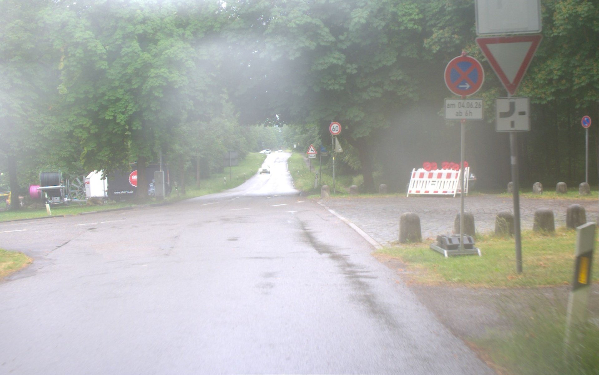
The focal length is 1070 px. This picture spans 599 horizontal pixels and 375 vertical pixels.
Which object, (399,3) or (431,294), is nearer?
(431,294)

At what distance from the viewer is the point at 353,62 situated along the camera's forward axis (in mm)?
49629

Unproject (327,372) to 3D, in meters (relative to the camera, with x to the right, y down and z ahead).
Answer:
(0.21, 1.35, 7.72)

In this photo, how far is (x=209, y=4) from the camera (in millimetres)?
55969

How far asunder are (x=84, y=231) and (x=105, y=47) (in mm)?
23890

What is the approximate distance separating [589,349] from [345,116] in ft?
159

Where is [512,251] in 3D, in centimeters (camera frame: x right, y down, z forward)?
(328, 102, 1635)

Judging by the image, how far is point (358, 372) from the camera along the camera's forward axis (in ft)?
25.5

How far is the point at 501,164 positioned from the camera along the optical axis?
2497 inches

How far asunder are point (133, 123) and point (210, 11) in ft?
23.7

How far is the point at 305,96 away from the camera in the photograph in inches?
2053

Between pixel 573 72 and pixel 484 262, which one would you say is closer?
pixel 484 262

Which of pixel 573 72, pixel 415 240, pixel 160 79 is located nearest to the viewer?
pixel 415 240

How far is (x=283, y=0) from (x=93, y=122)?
11.0 m

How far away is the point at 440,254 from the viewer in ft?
53.0

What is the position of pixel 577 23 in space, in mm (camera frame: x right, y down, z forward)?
(11659, -6619, 44546)

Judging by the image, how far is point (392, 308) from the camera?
35.9 feet

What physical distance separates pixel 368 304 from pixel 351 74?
128 ft

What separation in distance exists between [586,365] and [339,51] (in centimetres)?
4320

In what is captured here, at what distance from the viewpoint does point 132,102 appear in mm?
50884

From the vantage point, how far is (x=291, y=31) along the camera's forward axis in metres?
51.0

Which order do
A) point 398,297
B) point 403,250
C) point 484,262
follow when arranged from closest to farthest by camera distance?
point 398,297 → point 484,262 → point 403,250

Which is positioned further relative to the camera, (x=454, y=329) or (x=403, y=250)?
(x=403, y=250)
